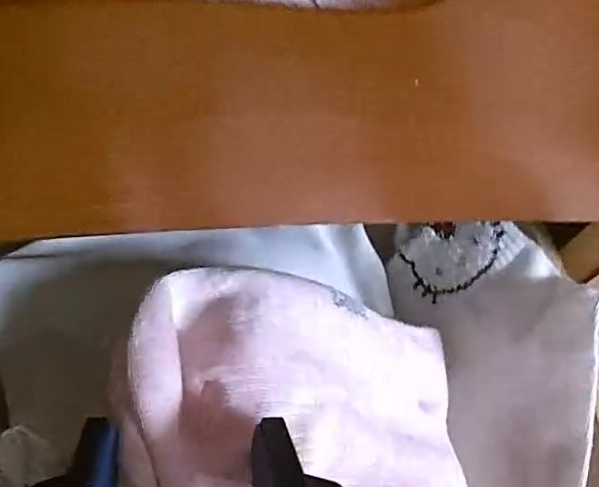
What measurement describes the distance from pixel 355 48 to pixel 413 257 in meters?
0.152

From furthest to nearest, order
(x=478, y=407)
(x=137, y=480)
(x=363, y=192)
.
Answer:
(x=478, y=407) → (x=363, y=192) → (x=137, y=480)

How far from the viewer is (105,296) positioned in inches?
6.97

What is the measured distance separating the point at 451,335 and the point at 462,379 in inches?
0.72

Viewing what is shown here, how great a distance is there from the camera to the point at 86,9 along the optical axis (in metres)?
0.068

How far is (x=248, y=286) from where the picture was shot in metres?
0.152

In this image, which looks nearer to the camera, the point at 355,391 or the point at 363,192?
the point at 363,192

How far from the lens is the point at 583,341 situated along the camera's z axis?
0.586ft

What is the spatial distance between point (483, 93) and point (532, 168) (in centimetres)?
4.1

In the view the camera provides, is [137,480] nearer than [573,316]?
Yes

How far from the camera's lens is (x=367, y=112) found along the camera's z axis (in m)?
0.104

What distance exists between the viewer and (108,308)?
0.174 meters

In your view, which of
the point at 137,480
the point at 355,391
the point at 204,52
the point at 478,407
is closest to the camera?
the point at 204,52

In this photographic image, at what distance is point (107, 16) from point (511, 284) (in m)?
0.183

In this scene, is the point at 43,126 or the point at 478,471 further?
the point at 478,471

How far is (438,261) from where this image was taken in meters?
0.226

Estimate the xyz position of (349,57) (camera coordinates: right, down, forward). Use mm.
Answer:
(9, -31, 90)

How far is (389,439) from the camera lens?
5.84 inches

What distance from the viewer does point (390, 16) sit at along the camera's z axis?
0.277 feet

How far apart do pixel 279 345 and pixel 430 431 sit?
0.203ft

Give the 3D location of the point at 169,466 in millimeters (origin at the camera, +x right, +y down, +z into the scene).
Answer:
(-26, 47, 110)

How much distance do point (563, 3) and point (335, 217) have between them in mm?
74

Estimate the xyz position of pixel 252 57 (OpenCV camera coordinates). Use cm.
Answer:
(-0.7, -2.9, 8.5)
